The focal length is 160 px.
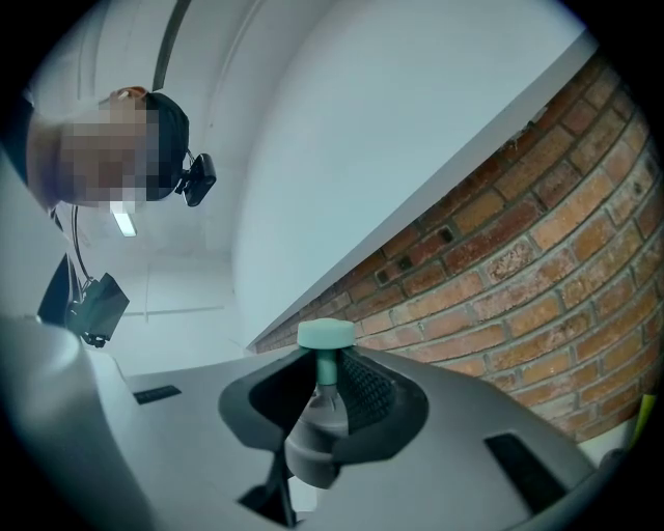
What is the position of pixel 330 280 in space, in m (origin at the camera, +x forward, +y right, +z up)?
(0.471, 0.009, -0.032)

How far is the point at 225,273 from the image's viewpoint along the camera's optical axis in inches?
98.12

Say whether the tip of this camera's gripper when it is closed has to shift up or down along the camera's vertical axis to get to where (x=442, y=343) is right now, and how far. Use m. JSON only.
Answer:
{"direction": "down", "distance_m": 0.117}

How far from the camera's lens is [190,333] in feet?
5.63

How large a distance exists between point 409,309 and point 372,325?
134 millimetres

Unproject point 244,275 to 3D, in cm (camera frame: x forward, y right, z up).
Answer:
(144.4, -82.0, -5.3)

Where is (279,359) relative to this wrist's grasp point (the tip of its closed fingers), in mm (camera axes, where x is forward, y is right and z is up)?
(-23, -21, 0)

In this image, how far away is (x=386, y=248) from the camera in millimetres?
413

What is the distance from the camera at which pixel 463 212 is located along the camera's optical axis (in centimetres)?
25.6

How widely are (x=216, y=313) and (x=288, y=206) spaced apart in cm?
235.7

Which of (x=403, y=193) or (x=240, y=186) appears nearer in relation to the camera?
(x=403, y=193)

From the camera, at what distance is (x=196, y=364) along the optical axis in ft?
5.14

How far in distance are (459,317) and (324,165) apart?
1.656 feet

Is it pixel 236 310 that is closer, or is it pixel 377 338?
pixel 377 338

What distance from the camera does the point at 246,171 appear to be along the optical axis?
4.837 feet

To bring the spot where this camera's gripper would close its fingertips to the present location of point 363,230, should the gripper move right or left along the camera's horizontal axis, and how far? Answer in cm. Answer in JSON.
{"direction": "right", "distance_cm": 7.8}

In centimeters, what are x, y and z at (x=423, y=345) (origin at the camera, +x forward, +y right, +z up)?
(32.9, 23.8, -18.7)

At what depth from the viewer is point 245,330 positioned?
5.404 ft

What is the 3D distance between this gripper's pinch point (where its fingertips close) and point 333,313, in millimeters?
515

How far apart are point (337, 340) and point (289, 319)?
3.040ft

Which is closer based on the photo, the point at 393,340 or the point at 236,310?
the point at 393,340

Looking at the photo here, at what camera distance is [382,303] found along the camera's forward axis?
431 millimetres

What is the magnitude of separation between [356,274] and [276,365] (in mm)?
449

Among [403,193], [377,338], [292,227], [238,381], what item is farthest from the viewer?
[292,227]

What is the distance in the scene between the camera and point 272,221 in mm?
727

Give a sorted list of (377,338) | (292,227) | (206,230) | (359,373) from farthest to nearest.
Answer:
(206,230), (292,227), (377,338), (359,373)

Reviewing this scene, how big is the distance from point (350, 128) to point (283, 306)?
0.65m
